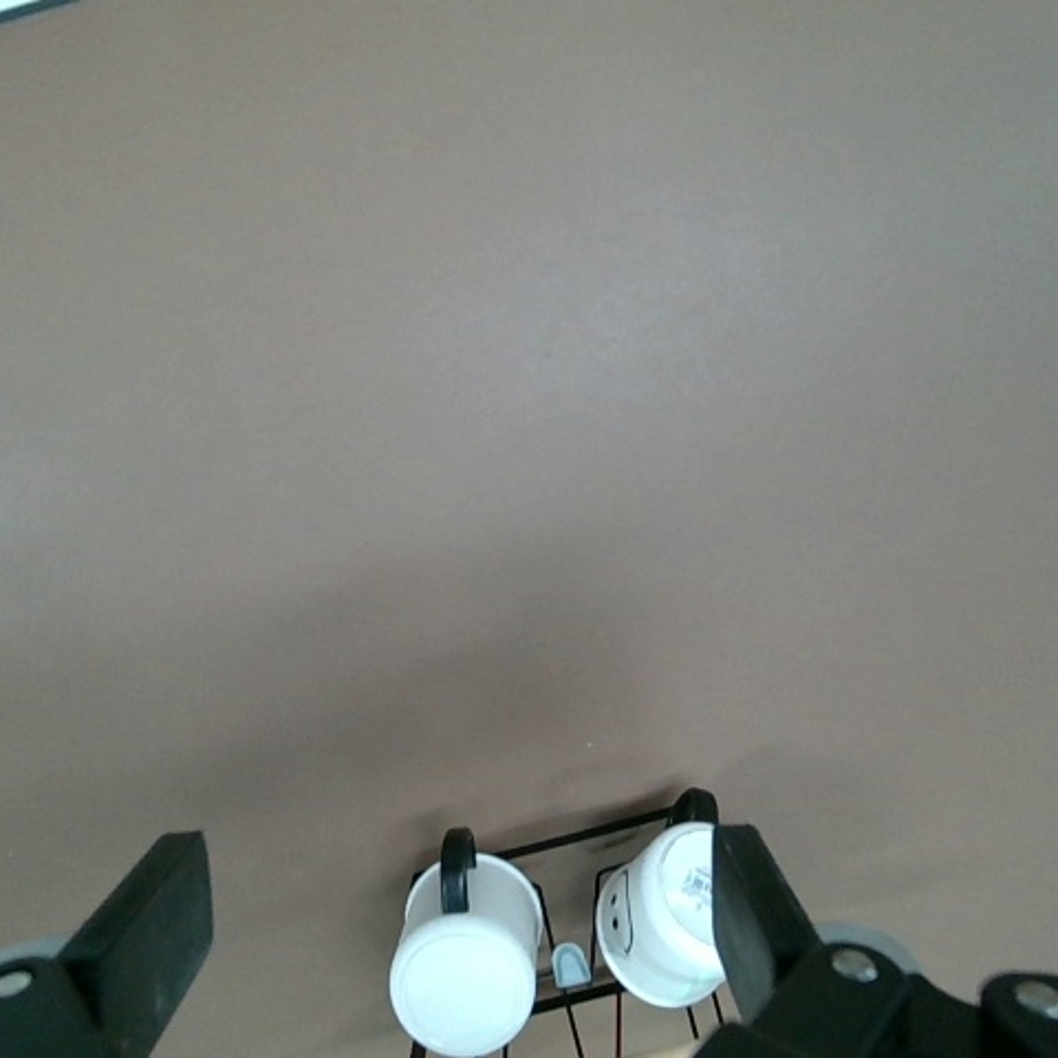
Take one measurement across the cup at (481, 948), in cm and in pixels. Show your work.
Physical span ~ 8.0 cm
Endpoints: (404, 931), (535, 961)
Apparent span = sqrt((535 - 404)**2 + (961 - 931)**2) = 134 px
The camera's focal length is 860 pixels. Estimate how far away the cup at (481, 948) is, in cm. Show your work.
Depth = focal length * physical span / apparent span = 860 * 8.0 / 134 = 51.3 cm
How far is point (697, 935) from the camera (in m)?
0.487
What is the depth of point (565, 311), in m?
0.592
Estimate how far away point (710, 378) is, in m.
0.597
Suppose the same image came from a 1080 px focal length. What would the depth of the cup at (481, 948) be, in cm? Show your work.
Depth = focal length * physical span / apparent span = 1080 * 8.0 / 134 = 64.5 cm
